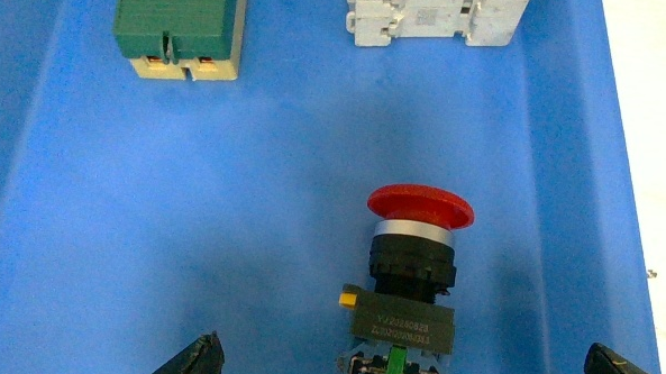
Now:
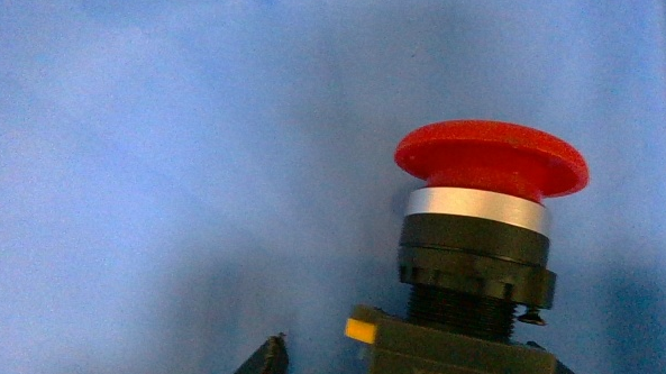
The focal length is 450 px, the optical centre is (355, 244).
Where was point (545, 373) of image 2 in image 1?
[448, 317]
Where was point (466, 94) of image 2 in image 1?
[411, 168]
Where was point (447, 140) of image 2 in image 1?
[396, 194]
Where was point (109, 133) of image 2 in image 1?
[174, 184]
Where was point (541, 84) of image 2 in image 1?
[458, 164]
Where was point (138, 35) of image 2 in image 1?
[195, 121]
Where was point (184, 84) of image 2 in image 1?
[227, 154]
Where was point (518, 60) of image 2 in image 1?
[443, 148]
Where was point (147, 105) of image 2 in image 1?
[201, 166]
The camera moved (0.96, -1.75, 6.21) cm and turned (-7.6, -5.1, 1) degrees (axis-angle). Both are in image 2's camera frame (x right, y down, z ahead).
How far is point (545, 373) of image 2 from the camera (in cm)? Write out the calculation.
Same point in image 1: (448, 317)
Lens distortion: small
Corrected for the turn = (448, 317) rotated by (7.6, 5.1, -1) degrees = (490, 256)
Shift in y = 256 - 373 = -117 px
Pixels from centre = 256 - 244 = 12 px
Depth = (focal length × move down - pixels from centre × move ahead) / shift = (450 × (-1.75) - 12 × 6.21) / (-117) = (-787.5 - 74.52) / (-117) = -862.02 / (-117) = 7.4 cm
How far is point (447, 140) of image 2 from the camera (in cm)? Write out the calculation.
Same point in image 1: (396, 194)
Lens distortion: small
Corrected for the turn = (396, 194) rotated by (7.6, 5.1, -1) degrees = (437, 130)
Shift in x = 437 - 447 = -10 px
Pixels from centre = 437 - 355 = 82 px
Depth = (focal length × move right - pixels from centre × move ahead) / shift = (450 × 0.96 - 82 × 6.21) / (-10) = (432 - 509.22) / (-10) = -77.22 / (-10) = 7.7 cm
